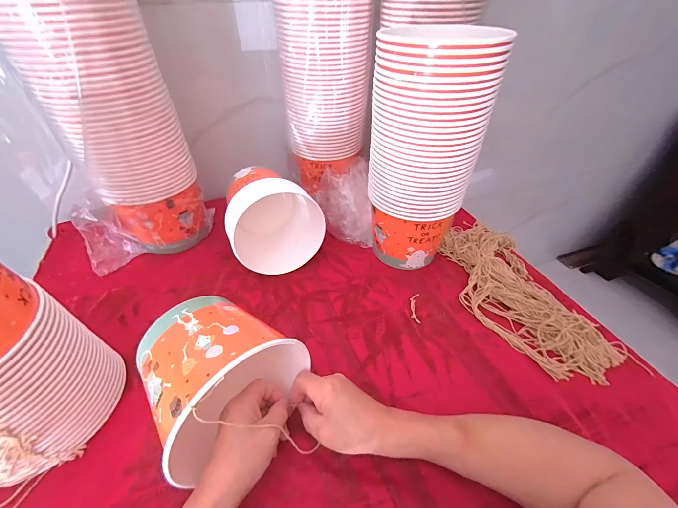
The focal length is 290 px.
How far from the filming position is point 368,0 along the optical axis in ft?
1.54

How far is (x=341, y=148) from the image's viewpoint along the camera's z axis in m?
0.61

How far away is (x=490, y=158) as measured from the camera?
168.7cm

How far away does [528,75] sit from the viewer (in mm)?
1329

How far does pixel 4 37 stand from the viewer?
1.106 ft

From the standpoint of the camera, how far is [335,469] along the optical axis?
1.062ft

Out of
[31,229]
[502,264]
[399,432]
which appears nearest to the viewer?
[399,432]

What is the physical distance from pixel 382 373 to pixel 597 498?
0.759ft

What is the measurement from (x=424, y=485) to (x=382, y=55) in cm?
52.2

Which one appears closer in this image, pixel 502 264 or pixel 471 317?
pixel 471 317

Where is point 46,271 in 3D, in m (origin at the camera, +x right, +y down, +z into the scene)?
(-0.575, 0.034, 0.560)

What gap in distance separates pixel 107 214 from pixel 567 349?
0.77 meters

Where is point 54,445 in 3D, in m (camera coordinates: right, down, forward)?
(-0.320, 0.216, 0.321)

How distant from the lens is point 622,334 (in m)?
1.52

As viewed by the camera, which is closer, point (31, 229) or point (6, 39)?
point (6, 39)

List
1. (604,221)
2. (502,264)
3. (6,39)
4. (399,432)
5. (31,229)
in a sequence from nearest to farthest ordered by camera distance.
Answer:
(399,432) → (6,39) → (502,264) → (31,229) → (604,221)

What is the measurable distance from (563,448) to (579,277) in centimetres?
179.7

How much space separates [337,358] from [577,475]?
277 millimetres

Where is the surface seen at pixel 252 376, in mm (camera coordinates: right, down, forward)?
(-105, 149, 348)

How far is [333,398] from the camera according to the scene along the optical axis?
12.07 inches

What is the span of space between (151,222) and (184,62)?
0.34 meters

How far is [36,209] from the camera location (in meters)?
0.77
